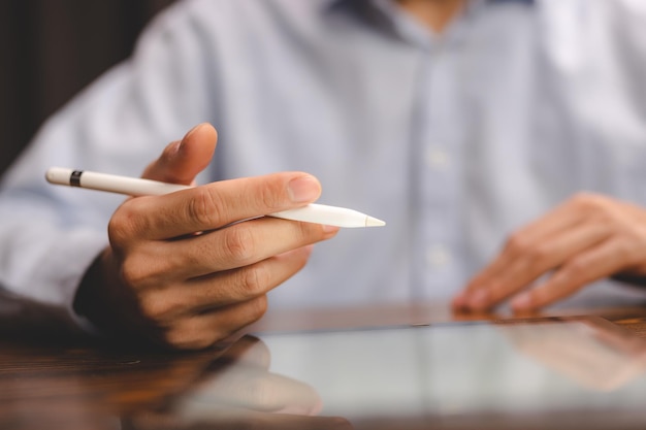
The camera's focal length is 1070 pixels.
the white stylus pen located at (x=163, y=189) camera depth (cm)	52.1
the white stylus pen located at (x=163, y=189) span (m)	0.166
